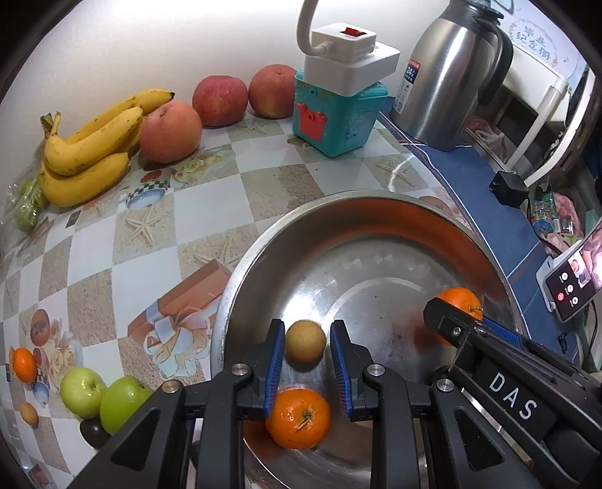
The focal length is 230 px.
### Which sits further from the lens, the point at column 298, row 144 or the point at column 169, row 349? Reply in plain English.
Between the point at column 169, row 349 and the point at column 298, row 144, the greater distance from the camera belongs to the point at column 298, row 144.

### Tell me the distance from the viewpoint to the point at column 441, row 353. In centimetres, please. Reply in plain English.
Relative to the camera, the point at column 441, row 353 sits at a depth of 15.1 centimeters.

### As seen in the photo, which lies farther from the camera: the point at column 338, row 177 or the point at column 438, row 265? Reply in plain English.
Depth comparison of the point at column 338, row 177 and the point at column 438, row 265: the farther is the point at column 338, row 177.

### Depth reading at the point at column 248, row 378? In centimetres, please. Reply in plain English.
From the viewpoint of this photo, the point at column 248, row 378 is 7.3 centimeters away.

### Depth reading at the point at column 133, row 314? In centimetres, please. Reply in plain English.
The distance from the camera to the point at column 133, row 314 is 13.6 centimeters.

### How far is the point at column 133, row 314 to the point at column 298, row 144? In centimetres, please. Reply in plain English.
The point at column 133, row 314 and the point at column 298, row 144 sit about 23.6 centimeters from each other.

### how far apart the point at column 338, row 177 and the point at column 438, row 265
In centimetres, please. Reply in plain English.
Between the point at column 338, row 177 and the point at column 438, row 265, the distance is 12.7 centimeters.

